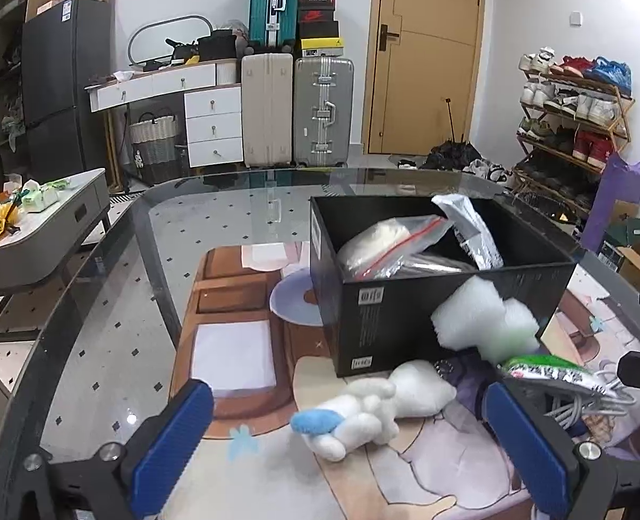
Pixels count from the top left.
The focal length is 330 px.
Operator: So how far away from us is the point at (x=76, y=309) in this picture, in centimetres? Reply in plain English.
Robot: From the lens, the point at (x=76, y=309) is about 25.7 centimetres away.
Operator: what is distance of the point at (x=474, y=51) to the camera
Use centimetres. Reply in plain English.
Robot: From where the picture was taken, the point at (x=474, y=51) is about 206.4 centimetres away.
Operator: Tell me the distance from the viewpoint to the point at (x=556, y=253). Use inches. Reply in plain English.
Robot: From the lens, the point at (x=556, y=253) is about 7.8 inches away.
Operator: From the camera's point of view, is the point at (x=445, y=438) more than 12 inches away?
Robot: No
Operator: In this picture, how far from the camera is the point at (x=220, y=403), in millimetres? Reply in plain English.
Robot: The point at (x=220, y=403) sits 177 millimetres from the camera.
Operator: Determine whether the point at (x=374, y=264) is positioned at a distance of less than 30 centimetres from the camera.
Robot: Yes
